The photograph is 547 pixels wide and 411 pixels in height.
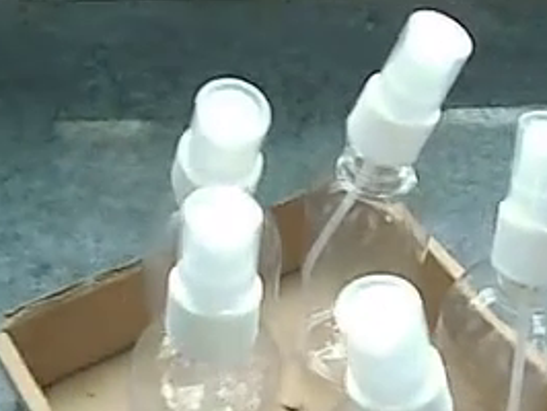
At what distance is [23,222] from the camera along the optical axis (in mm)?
396

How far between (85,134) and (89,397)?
0.466ft

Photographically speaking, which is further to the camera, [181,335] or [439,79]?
[439,79]

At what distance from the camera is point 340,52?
1.599 ft

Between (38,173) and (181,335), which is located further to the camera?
(38,173)

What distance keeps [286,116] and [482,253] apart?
118 mm

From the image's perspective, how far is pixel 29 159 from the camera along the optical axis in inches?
16.61

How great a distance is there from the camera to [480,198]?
1.386 ft

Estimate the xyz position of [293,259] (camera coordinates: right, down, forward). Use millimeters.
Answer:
(8, 22, 376)

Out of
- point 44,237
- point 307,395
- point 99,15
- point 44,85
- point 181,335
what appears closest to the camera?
point 181,335

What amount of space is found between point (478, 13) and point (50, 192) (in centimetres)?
25.5

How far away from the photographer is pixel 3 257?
38.3 centimetres

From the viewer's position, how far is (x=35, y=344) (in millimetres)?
323

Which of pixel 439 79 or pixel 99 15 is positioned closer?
pixel 439 79

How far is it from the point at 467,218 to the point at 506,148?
0.053 meters

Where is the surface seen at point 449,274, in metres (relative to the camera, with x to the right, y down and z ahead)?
(0.065, 0.025, 0.339)

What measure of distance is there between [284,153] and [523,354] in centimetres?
19.6

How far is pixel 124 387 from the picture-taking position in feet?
1.118

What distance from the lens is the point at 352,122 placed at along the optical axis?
0.276 m

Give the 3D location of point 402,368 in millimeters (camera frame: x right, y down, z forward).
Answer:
(28, 35, 198)

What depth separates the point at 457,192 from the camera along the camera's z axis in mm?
424

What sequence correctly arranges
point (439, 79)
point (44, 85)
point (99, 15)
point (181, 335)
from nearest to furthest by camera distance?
point (181, 335) → point (439, 79) → point (44, 85) → point (99, 15)

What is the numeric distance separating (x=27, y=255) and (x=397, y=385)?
8.80 inches
